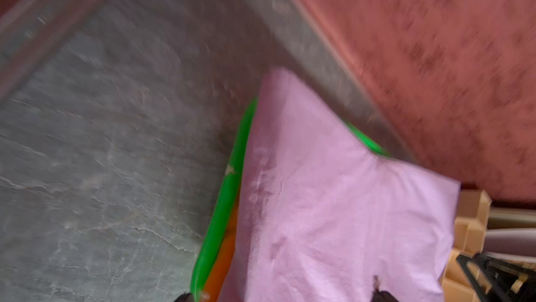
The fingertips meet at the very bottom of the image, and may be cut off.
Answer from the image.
> how far do I still have to push forward to be even with the cloth at pixel <346, 215>
Still 136 millimetres.
> Looking at this frame, should the TCP go left to align with the cloth at pixel <346, 215>?
nope
